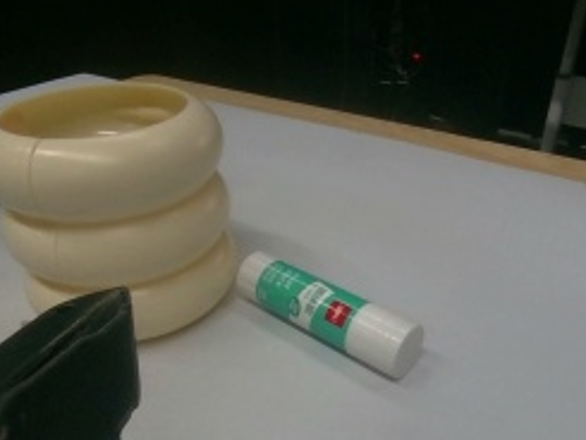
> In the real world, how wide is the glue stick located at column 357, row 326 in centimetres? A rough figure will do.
3cm.
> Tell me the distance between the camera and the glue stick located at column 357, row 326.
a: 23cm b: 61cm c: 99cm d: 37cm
a: 23cm
